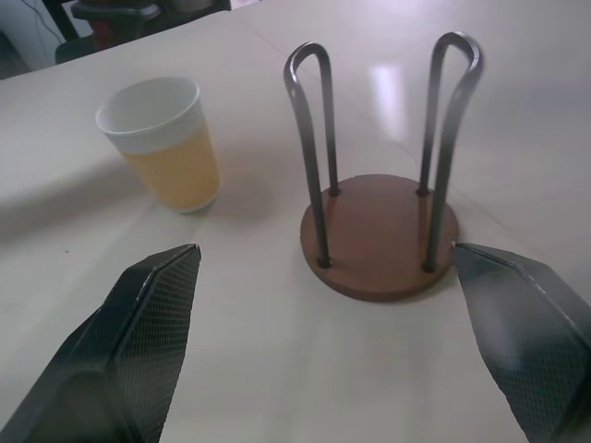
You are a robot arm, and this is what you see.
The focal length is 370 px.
Between point column 300, row 49 and point column 48, row 188, the one lying at greater depth is point column 48, row 188.
Of point column 215, row 164 and point column 374, row 116, the more remote from the camera is point column 374, row 116.
Along the camera's viewing axis, point column 195, row 132 is 10.0 inches out.
Comparing point column 178, row 302 and point column 316, row 170, the more distant object is point column 316, row 170.
